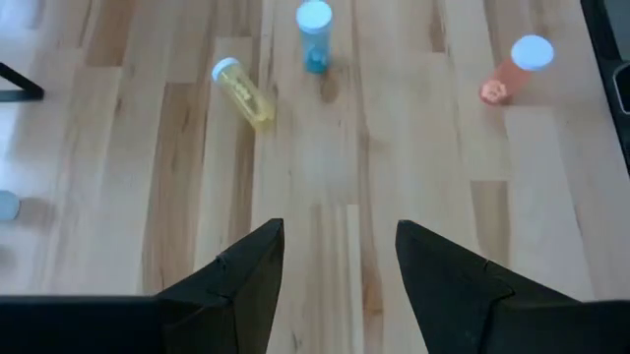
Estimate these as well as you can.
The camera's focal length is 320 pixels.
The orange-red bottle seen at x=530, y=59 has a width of 0.9 inches.
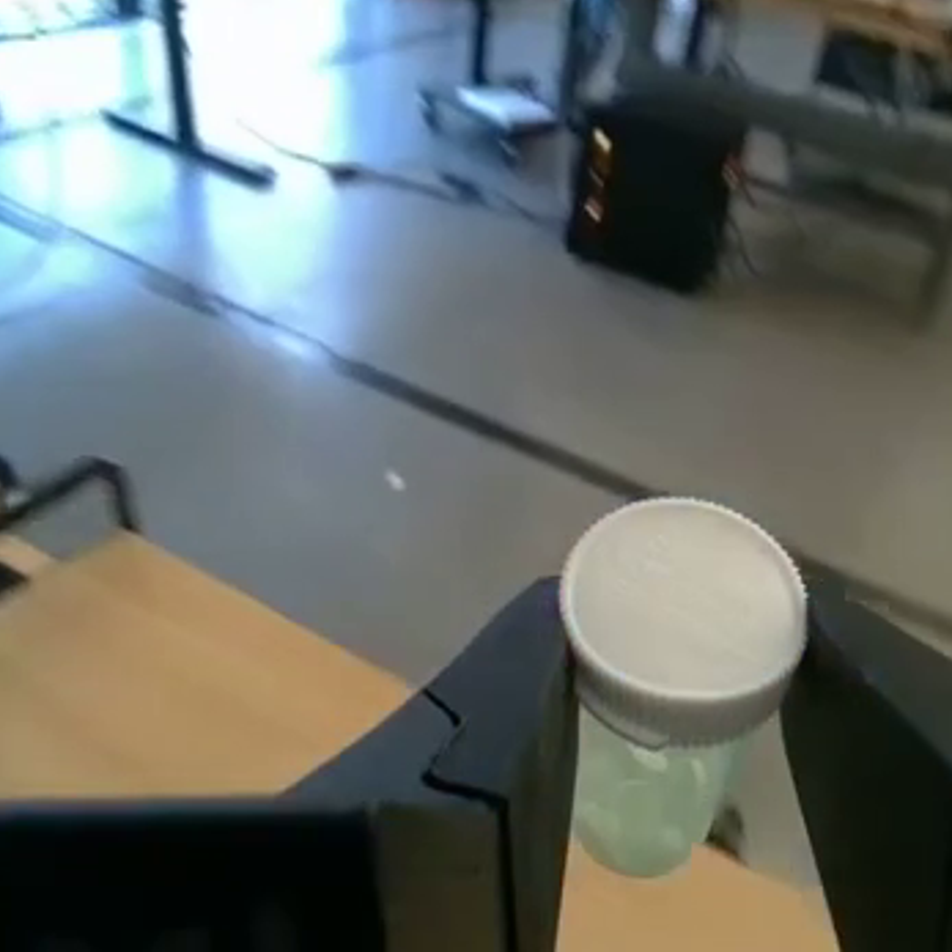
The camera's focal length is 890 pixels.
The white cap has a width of 1.0 inches.
